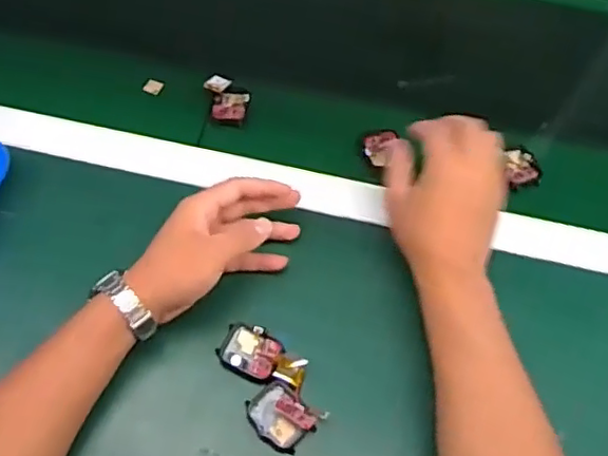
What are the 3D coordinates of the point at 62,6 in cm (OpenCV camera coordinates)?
(-25.9, -23.9, 67.2)

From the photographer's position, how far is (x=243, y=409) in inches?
18.53

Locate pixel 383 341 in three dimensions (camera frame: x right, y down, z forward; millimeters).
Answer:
(59, 85, 491)

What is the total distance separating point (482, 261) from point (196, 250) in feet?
0.695

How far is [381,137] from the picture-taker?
605 mm

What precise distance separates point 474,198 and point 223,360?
222mm

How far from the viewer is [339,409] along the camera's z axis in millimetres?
473

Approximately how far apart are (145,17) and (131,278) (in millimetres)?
397

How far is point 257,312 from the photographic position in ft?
1.655

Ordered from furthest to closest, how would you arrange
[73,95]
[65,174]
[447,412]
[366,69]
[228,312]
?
[366,69], [73,95], [65,174], [228,312], [447,412]

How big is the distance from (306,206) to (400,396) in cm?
16.8

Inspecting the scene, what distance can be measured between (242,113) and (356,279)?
20.1cm

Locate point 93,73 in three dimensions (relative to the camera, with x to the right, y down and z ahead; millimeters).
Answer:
(-240, -177, 716)

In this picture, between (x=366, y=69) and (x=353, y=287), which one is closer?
(x=353, y=287)

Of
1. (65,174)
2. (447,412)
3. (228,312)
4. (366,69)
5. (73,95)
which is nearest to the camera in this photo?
(447,412)

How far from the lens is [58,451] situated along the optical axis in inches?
16.69

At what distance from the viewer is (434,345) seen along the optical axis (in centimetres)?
47.5

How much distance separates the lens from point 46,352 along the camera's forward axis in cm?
41.9

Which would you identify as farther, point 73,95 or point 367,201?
point 73,95

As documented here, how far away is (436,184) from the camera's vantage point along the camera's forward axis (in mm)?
502

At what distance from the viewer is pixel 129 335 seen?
44.9cm

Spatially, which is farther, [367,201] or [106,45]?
[106,45]

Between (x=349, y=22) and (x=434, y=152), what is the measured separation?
0.385 meters
